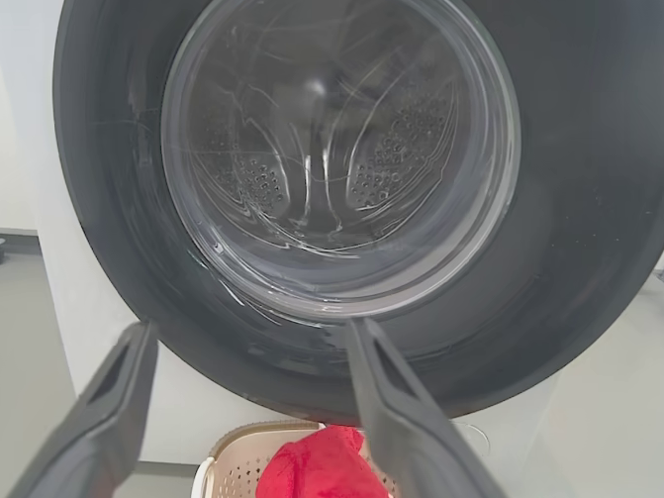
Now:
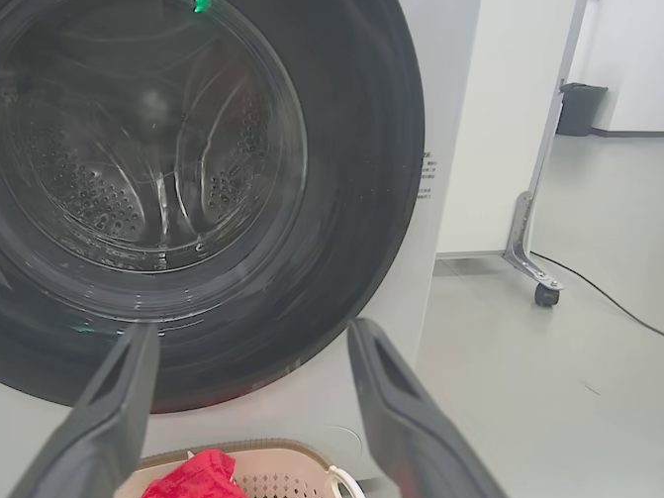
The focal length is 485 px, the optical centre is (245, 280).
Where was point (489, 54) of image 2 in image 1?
out of view
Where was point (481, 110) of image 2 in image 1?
hidden
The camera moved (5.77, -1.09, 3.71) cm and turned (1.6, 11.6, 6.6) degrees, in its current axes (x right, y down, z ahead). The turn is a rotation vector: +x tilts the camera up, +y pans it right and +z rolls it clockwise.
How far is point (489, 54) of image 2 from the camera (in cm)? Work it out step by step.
Match in image 1: out of view, so can't triangulate
Depth by eye ~ 102.5 cm
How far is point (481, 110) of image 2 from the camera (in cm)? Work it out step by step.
Match in image 1: hidden, so can't triangulate
Depth by eye ~ 108.1 cm
